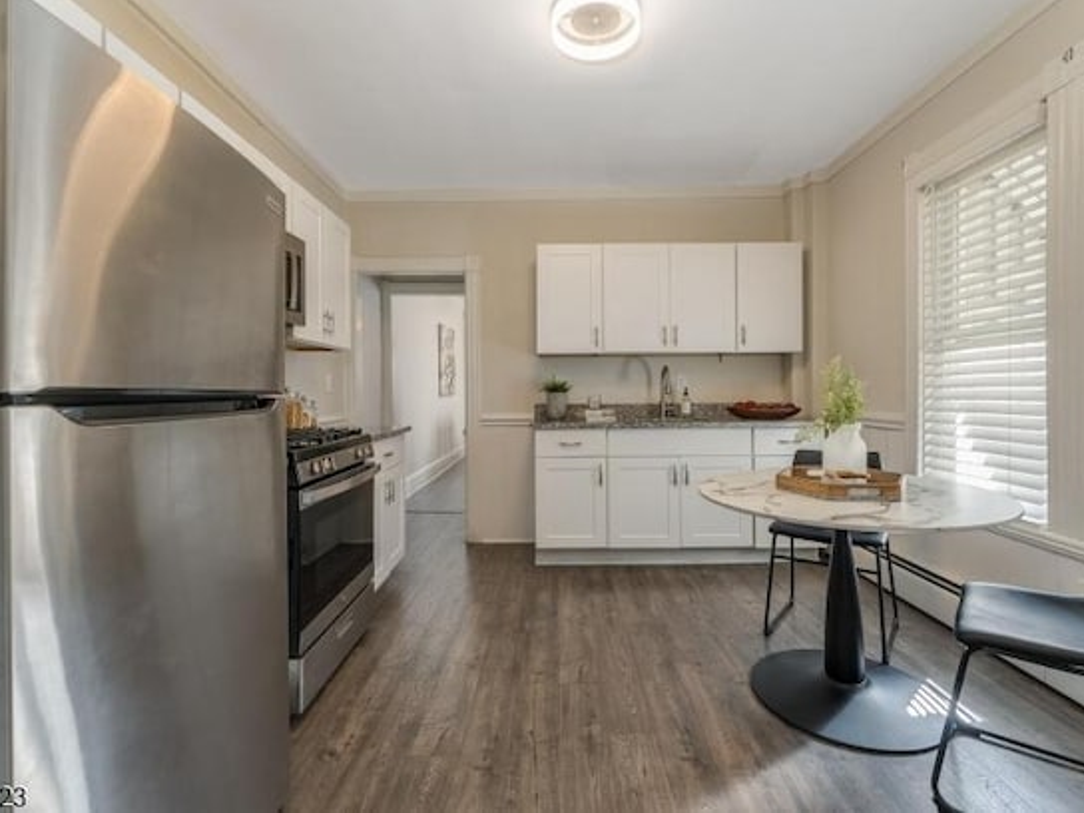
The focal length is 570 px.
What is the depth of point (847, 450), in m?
2.086
